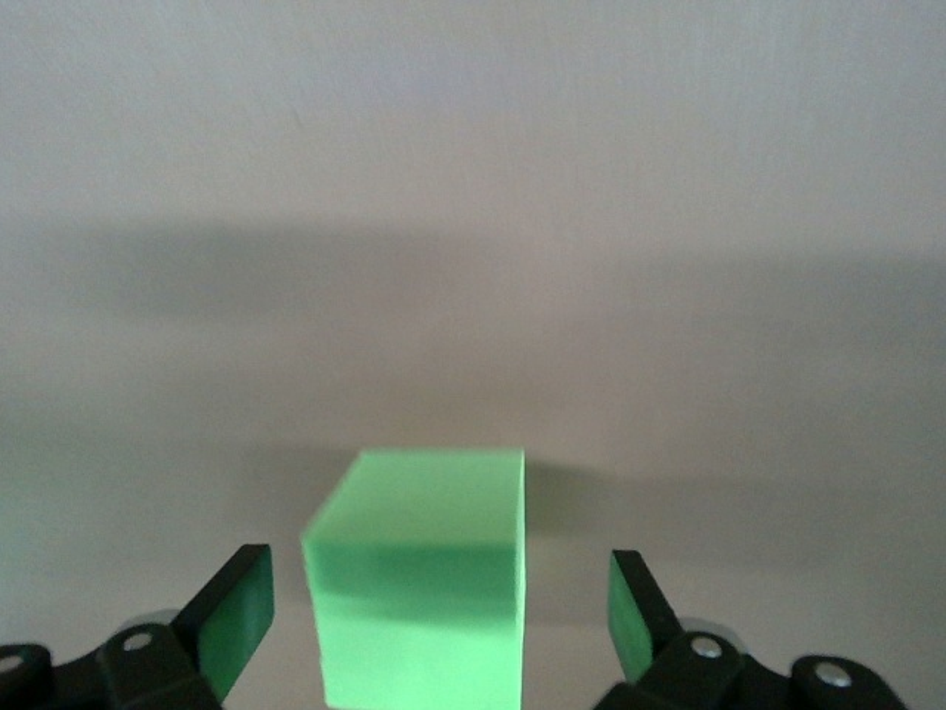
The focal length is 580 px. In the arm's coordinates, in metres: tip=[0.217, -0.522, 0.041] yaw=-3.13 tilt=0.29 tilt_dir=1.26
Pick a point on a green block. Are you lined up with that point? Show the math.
Green block: at (416, 546)
Going straight down, the gripper lands at: (441, 578)
Error right in the picture ~ -0.003 m
Error up in the picture ~ 0.023 m
Picture right, in the arm's axes = (cos(yaw), sin(yaw)) = (cos(-3.13), sin(-3.13)) = (-1.000, -0.012)
Picture up, in the arm's axes = (-sin(yaw), cos(yaw)) = (0.012, -1.000)
Move = error right * picture right + error up * picture up = -0.003 * (-1.000, -0.012) + 0.023 * (0.012, -1.000) = (0.003, -0.023) m
New position = tip + move = (0.217, -0.522) + (0.003, -0.023) = (0.220, -0.545) m
Length of the move = sqrt(0.003**2 + (-0.023)**2) = 0.023 m
Lined up (within 0.02 m)? 0.023 >= 0.02, so no
